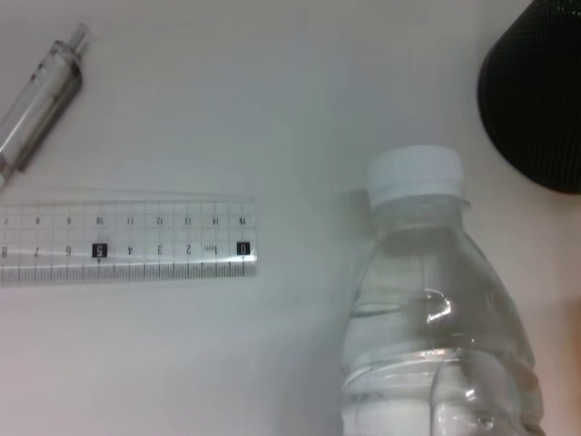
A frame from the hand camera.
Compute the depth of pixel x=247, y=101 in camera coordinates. 0.219 meters
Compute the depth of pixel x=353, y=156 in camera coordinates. 0.220 meters
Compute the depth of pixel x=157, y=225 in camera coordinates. 0.203 meters
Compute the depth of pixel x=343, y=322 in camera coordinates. 0.203 meters
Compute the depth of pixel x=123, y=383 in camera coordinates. 0.188 meters
